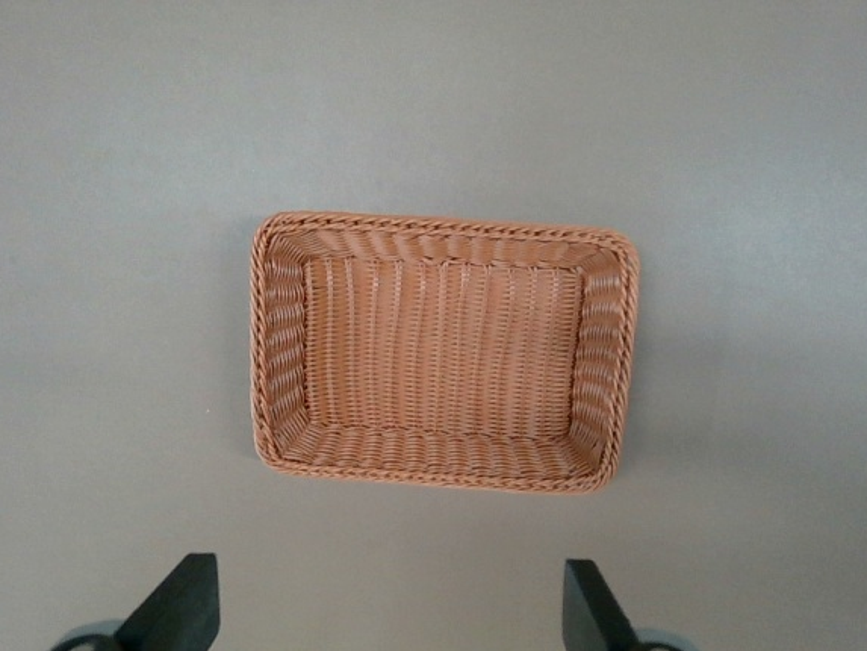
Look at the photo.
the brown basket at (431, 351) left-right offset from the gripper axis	1.3 centimeters right
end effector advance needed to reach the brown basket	43.5 centimeters
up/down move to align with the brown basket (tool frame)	4.2 centimeters up
